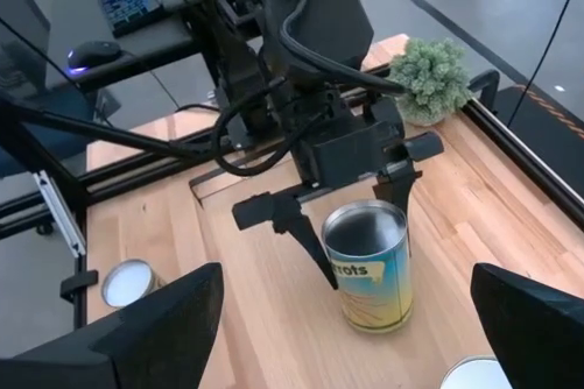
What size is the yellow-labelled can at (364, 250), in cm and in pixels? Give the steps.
Real span ~ 12.1 cm
Opposite edges: (361, 201), (371, 332)
Span in pixels = sqrt((371 - 361)**2 + (332 - 201)**2) = 131 px
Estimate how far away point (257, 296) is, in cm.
38.6
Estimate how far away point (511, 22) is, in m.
2.364
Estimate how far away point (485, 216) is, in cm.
57.6
